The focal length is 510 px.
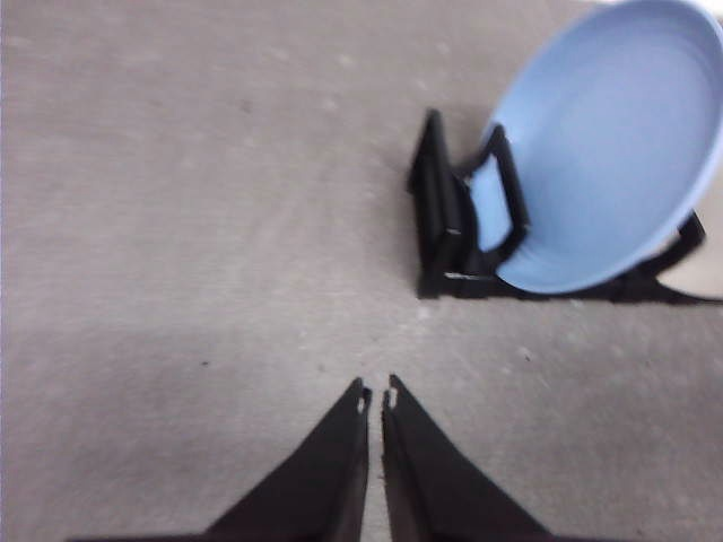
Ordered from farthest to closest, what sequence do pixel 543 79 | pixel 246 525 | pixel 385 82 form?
pixel 385 82 > pixel 543 79 > pixel 246 525

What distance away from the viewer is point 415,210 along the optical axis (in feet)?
1.414

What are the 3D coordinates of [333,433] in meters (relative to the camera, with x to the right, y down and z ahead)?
(-0.008, 0.031, 0.097)

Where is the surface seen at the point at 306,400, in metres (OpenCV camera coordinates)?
(-0.044, 0.082, 0.325)

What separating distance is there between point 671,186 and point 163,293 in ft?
1.057

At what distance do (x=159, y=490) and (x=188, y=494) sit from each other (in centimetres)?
1.5

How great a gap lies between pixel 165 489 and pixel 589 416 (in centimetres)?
26.9

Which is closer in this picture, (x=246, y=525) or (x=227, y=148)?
(x=246, y=525)

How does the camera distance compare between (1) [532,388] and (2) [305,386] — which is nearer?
(2) [305,386]

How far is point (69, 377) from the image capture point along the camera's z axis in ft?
1.017

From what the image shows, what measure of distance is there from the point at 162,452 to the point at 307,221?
0.194 meters

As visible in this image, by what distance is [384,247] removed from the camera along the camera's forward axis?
40.4cm

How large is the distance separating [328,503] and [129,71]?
0.501 meters

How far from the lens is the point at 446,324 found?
14.72 inches

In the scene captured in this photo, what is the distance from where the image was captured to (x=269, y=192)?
1.370 feet

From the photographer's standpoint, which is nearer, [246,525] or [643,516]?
[246,525]

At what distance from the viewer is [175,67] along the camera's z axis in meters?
0.486

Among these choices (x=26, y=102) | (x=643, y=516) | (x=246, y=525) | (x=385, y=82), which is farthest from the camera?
(x=385, y=82)

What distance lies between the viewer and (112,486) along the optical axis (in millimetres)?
281

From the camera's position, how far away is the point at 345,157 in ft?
1.490

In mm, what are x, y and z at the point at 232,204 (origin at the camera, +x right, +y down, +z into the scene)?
(-113, -51, 404)

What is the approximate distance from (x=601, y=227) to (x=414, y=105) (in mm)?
247

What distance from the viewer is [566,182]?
377mm
